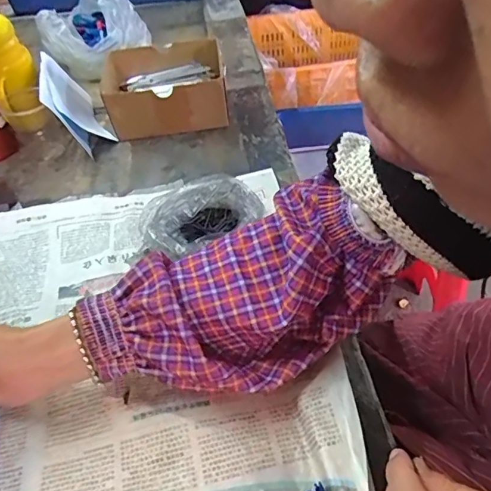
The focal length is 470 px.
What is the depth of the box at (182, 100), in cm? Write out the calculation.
Endpoints: (101, 98), (225, 81)
Actual span ≈ 17.4 cm
Span in the image = √((225 - 101)² + (98 - 81)²) = 125 px
Distance = focal length × actual span / span in the image = 470 × 17.4 / 125 = 65.4 cm
